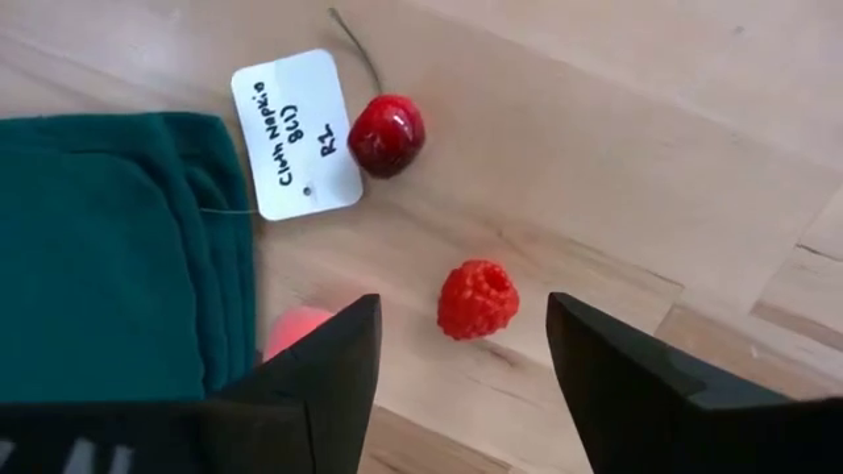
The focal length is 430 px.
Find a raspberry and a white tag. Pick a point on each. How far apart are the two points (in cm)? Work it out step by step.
Raspberry: at (478, 299), depth ≈ 12.6 cm
White tag: at (294, 132), depth ≈ 13.9 cm
Difference in the image plane ≈ 7.9 cm
Depth difference = 13.9 − 12.6 = 1.3 cm
Straight-line distance = √(difference in the image plane² + depth difference²) = √(7.9² + 1.3²) = 8.0 cm
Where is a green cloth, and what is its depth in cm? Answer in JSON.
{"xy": [117, 252], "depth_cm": 15.1}
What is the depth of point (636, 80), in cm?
12.1
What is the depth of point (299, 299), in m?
0.157
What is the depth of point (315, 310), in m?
0.145
